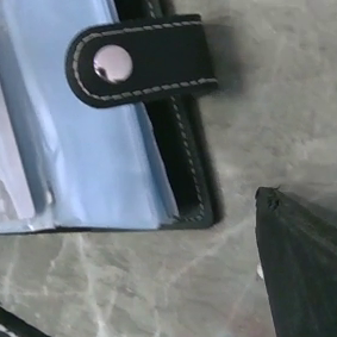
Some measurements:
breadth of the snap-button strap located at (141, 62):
2 cm.
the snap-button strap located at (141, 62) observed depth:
13 cm.
